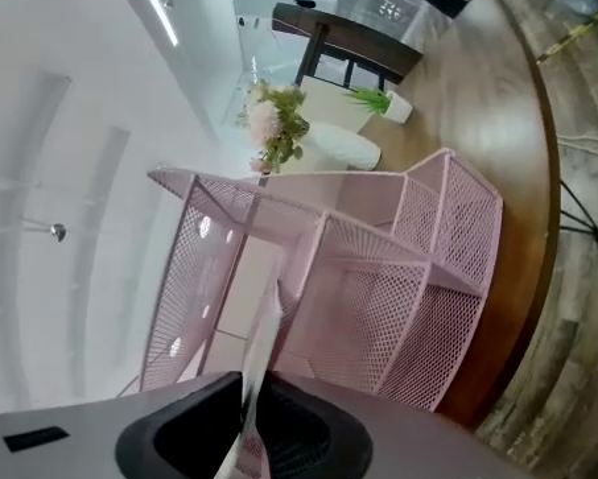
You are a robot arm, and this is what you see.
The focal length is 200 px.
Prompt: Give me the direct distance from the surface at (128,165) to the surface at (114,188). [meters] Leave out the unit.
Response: 0.47

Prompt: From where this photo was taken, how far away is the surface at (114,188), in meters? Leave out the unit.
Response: 2.35

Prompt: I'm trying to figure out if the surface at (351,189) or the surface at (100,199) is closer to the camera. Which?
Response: surface at (351,189)

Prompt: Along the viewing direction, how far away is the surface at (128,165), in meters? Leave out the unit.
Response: 2.54

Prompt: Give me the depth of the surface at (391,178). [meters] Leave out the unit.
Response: 0.21

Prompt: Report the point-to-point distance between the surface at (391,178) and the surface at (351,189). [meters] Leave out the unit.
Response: 0.05

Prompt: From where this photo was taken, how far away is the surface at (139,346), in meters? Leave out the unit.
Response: 3.60

